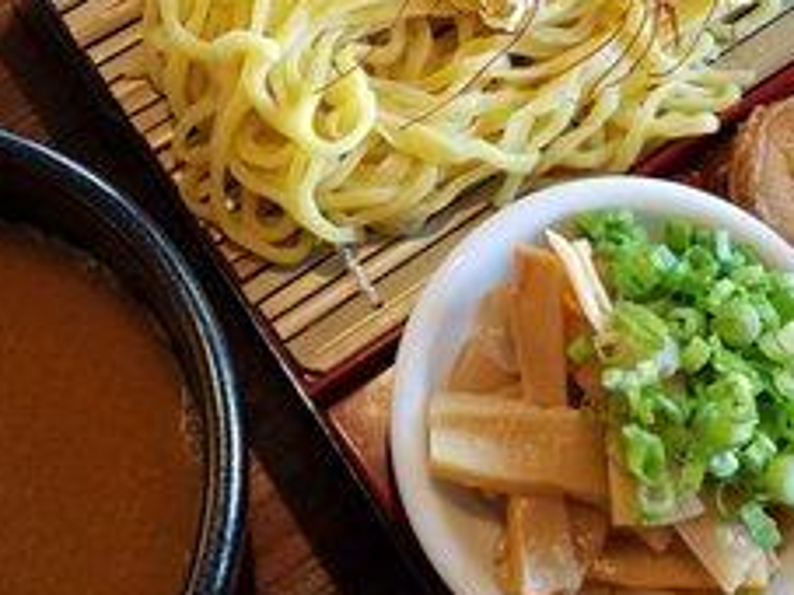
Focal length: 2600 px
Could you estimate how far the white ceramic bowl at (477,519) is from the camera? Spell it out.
five hundred twenty-two millimetres

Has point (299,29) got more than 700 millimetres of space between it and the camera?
no

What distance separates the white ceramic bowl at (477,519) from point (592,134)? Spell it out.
ninety-four millimetres

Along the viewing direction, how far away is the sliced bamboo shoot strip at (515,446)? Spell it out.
five hundred eighteen millimetres

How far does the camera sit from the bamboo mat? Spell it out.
five hundred sixty-four millimetres

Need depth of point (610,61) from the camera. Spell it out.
five hundred seventy-one millimetres

